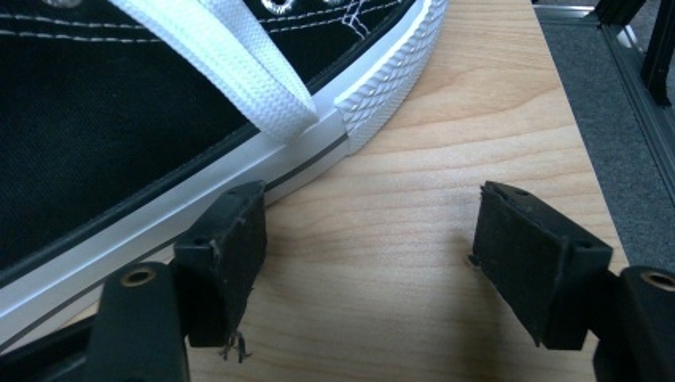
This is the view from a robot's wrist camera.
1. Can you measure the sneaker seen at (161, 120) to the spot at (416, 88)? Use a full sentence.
The distance separating the sneaker seen at (161, 120) and the spot at (416, 88) is roughly 9.6cm.
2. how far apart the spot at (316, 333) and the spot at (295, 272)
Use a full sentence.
The distance of the spot at (316, 333) from the spot at (295, 272) is about 1.8cm.
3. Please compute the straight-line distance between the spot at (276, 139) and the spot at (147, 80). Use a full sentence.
Going straight from the spot at (276, 139) to the spot at (147, 80) covers 3.2cm.
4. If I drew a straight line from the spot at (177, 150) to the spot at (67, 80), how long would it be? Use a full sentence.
Between the spot at (177, 150) and the spot at (67, 80), the distance is 2.5cm.
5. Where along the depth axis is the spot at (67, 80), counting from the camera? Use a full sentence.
In camera coordinates, the spot at (67, 80) has a depth of 7.1cm.
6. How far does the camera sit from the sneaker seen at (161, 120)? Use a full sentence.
From the lens, the sneaker seen at (161, 120) is about 8.1cm away.
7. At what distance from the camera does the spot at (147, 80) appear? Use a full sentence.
The range from the camera to the spot at (147, 80) is 7.8cm.
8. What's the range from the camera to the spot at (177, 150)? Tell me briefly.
The scene depth at the spot at (177, 150) is 8.4cm.
